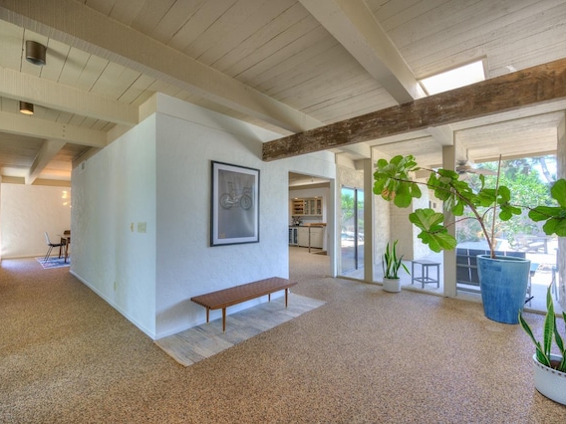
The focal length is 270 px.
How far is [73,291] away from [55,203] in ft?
19.9

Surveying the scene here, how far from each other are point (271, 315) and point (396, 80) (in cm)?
291

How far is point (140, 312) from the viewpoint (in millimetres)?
3076

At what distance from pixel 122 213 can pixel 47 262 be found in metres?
5.90

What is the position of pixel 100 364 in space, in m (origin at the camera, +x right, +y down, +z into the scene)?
(-1.56, 1.31, 2.33)

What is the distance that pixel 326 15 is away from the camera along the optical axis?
4.68 feet

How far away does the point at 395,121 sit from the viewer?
2.49 m

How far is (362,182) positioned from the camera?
246 inches

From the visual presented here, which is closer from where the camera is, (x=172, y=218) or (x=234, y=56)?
(x=234, y=56)

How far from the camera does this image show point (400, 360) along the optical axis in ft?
7.50

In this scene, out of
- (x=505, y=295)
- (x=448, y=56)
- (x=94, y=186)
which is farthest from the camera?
(x=94, y=186)

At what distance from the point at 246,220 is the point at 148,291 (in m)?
1.40

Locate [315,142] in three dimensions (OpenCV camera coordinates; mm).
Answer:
(384, -810, 3099)

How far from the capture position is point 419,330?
2882 millimetres

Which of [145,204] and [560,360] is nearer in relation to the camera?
[560,360]

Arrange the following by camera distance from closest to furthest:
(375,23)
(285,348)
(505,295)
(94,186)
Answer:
(375,23) < (285,348) < (505,295) < (94,186)

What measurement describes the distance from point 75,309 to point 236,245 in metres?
2.39

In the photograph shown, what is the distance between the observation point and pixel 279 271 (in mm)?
4183

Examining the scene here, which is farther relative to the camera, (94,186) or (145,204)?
(94,186)

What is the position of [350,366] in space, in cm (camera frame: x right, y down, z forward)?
(57, 130, 221)

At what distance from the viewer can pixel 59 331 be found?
300 cm

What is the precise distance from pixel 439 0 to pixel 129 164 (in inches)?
134

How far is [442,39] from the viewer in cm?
190
